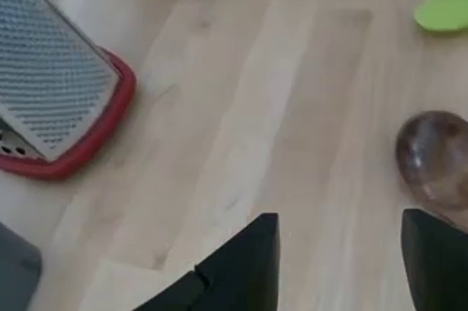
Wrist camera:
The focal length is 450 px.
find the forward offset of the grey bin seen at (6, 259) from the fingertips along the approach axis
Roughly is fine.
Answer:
5 inches
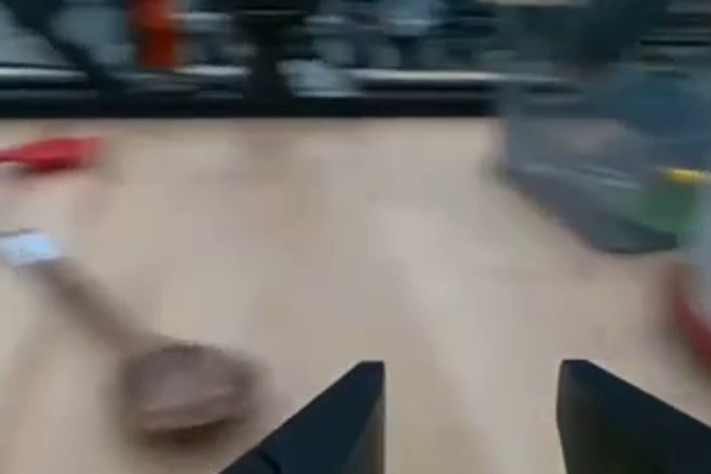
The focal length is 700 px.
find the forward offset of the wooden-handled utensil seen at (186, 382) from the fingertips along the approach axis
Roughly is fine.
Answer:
6 inches
